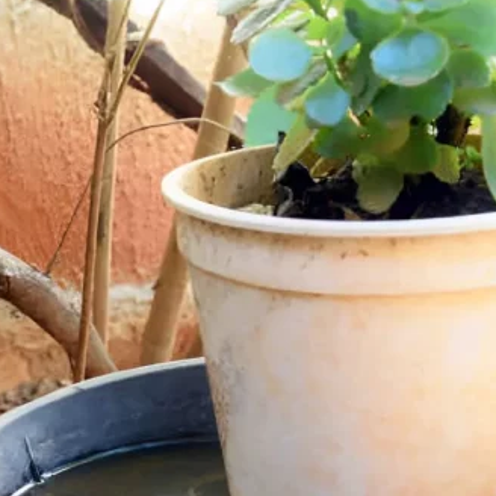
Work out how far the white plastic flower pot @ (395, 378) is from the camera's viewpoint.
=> approx. 63.9 centimeters
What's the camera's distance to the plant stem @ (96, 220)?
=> approx. 97.6 centimeters
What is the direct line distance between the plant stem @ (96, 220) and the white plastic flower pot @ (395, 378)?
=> approx. 36.8 centimeters
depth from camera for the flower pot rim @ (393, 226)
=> approx. 61.5 centimeters
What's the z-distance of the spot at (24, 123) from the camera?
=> approx. 138.3 centimeters
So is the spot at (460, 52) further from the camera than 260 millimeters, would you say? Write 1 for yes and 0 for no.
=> 1
